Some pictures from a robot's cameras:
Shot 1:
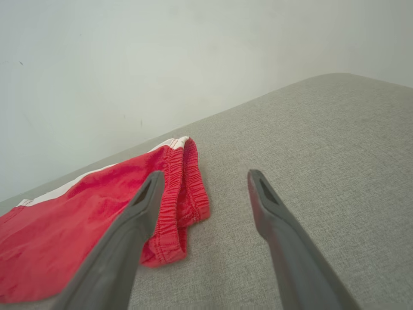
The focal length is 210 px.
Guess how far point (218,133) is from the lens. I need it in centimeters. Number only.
34.4
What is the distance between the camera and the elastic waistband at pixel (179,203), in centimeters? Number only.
20.6
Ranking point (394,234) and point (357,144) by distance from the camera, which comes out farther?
point (357,144)
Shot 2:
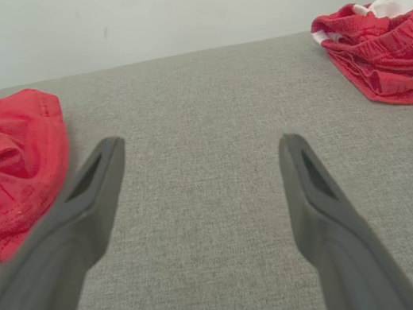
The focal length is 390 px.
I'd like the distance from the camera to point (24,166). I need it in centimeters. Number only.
23.4
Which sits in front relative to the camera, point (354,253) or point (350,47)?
point (354,253)
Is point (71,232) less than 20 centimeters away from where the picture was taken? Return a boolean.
true
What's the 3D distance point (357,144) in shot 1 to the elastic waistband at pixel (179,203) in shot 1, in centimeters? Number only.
19.8
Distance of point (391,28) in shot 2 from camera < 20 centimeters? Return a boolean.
false
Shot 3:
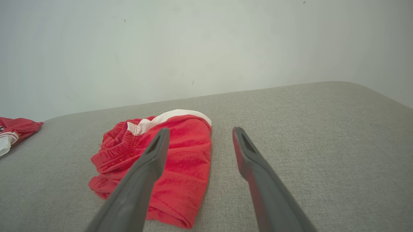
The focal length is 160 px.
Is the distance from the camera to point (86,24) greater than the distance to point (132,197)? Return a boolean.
true
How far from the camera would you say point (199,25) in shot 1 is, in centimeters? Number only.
53.6
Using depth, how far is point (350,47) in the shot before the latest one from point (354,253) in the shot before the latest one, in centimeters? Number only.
27.8
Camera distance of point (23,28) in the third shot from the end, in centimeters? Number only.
50.4
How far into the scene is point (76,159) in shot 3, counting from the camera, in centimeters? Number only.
28.3
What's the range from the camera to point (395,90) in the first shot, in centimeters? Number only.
29.6
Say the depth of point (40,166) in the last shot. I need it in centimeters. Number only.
28.6
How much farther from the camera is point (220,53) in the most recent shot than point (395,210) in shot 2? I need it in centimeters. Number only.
35.6
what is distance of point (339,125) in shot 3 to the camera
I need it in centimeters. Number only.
25.1
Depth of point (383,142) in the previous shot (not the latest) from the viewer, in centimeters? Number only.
25.0
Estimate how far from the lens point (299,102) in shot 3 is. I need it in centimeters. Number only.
33.2
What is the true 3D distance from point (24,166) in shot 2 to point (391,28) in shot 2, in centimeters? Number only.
28.5
